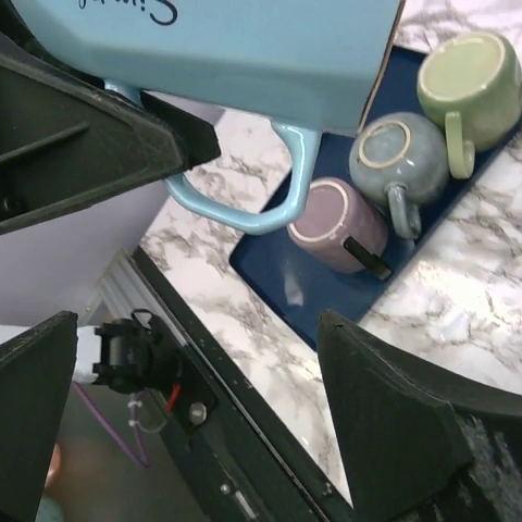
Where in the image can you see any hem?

Hem not found

